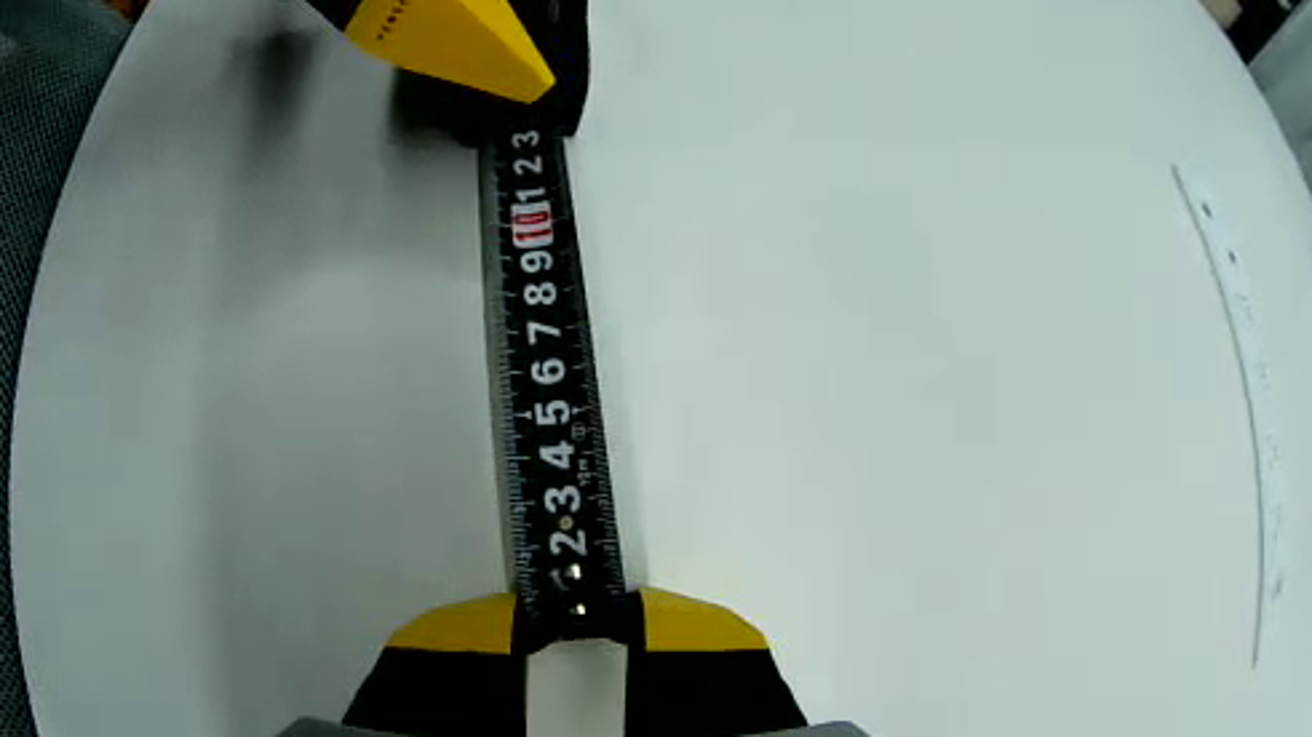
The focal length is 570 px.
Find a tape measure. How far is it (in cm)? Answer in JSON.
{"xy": [559, 511], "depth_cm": 11.1}
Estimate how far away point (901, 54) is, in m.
0.174
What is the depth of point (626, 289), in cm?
14.6
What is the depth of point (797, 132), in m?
0.161
